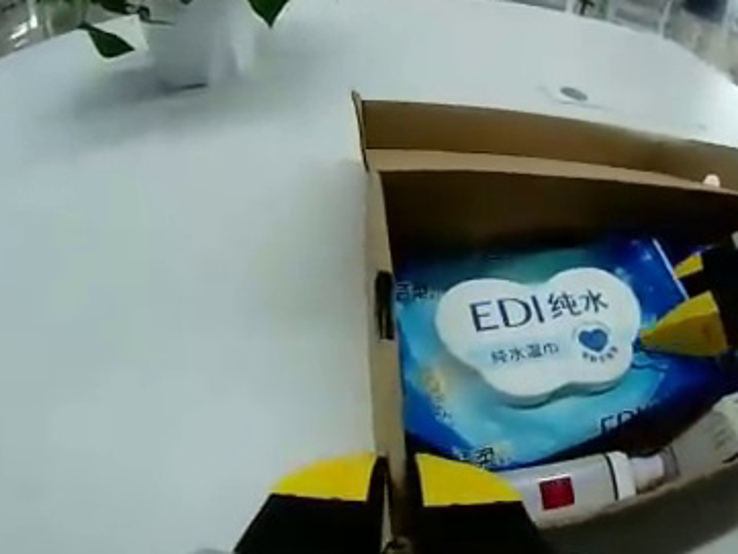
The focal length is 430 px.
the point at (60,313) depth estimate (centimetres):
24.3
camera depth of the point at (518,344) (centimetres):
19.4
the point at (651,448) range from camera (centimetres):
17.1
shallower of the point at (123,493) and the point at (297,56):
point at (123,493)
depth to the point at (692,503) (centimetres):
16.4
